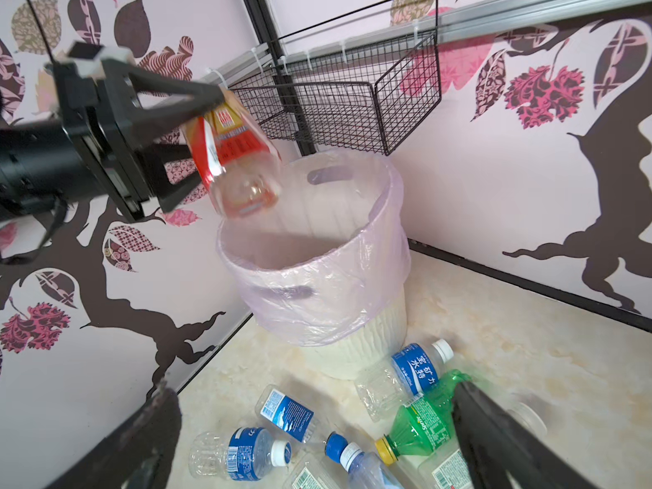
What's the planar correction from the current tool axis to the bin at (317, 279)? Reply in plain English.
It's 0.5 cm right and 8.7 cm down.
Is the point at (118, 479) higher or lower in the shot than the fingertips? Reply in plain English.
In the shot, the point at (118, 479) appears lower than the fingertips.
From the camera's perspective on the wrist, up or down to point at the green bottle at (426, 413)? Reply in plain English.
Down, in its own frame.
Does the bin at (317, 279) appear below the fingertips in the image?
No.
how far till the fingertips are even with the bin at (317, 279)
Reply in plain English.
Approximately 19.2 cm.
